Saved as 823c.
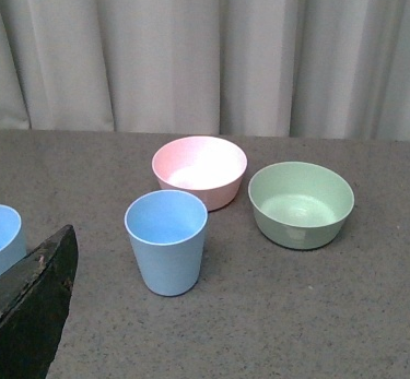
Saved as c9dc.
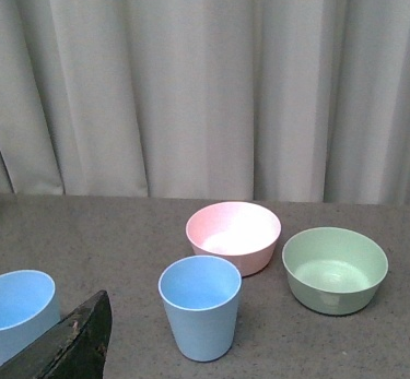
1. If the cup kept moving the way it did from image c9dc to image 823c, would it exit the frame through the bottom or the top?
the top
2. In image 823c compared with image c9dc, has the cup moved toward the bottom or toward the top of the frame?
toward the top
